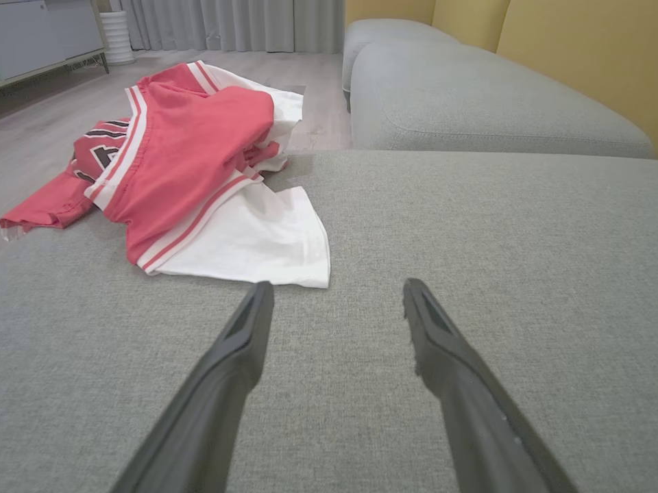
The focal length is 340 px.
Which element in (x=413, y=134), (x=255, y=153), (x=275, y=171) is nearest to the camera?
(x=255, y=153)

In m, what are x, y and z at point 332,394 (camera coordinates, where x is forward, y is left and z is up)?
(0.169, -0.002, -0.076)

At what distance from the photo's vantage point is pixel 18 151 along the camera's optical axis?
4.505 ft

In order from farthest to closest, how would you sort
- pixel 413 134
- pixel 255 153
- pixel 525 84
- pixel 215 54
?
pixel 215 54 → pixel 525 84 → pixel 413 134 → pixel 255 153

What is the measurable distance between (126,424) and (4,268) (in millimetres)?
204

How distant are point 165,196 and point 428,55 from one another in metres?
1.118

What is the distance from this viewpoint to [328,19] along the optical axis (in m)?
3.291

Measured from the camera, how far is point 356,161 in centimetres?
39.6

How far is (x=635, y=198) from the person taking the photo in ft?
1.031

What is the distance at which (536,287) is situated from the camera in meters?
0.218

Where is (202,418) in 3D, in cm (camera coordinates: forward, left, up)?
(6.2, 2.4, -3.3)

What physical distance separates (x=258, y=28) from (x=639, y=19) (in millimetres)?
3379

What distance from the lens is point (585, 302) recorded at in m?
0.209

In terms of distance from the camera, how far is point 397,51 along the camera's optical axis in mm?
1185

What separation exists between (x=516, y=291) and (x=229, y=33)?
397.1cm

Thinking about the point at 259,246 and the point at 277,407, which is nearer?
the point at 277,407

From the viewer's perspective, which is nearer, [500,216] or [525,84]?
[500,216]

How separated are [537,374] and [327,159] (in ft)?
1.015

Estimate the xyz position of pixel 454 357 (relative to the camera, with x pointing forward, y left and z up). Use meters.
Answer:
(0.074, -0.028, -0.025)

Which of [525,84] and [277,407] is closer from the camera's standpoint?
[277,407]

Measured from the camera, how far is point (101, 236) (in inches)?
11.04

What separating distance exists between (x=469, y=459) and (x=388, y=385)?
0.115 metres

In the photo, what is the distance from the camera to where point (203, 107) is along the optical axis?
27.4cm
